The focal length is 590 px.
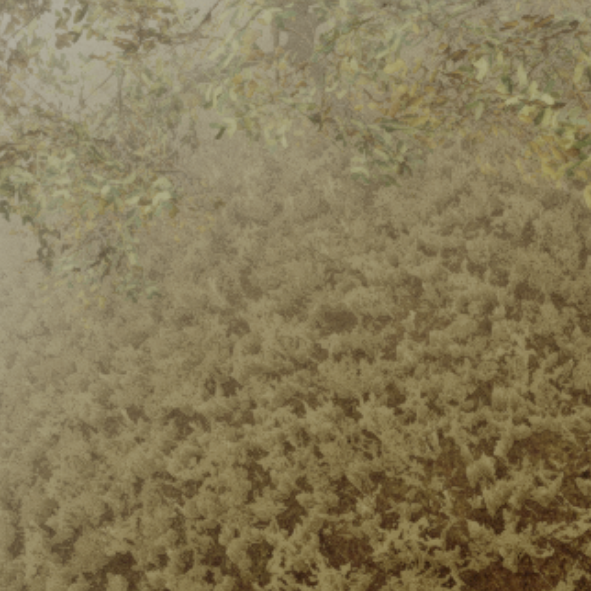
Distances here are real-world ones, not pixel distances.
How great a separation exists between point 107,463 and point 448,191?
625 centimetres

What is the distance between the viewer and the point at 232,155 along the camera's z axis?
11389 millimetres

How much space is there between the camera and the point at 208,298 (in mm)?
9305

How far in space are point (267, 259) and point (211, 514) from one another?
384cm

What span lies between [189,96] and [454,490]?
5.59 meters

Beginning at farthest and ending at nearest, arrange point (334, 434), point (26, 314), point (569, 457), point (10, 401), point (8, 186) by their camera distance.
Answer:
point (26, 314) → point (10, 401) → point (334, 434) → point (569, 457) → point (8, 186)

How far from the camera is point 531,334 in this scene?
7411 millimetres

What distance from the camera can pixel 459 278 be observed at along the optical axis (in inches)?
309

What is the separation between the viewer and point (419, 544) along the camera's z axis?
6438 mm

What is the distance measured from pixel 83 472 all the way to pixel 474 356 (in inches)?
220

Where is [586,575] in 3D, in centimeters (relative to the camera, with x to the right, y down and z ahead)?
(238, 237, 552)

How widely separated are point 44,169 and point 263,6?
299 cm

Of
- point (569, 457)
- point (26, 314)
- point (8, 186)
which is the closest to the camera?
point (8, 186)

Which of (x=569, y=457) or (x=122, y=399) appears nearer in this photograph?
(x=569, y=457)

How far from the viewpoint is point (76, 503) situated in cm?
791

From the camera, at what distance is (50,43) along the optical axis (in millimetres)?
22795

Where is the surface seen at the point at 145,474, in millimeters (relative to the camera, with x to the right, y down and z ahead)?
(-2164, 2543, 8101)

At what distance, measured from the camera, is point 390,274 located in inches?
332

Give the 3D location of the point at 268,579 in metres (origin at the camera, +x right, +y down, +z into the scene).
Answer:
(-0.36, 3.22, 6.73)

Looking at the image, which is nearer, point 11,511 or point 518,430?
point 518,430

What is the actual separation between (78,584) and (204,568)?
6.09ft

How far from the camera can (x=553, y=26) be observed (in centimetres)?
707
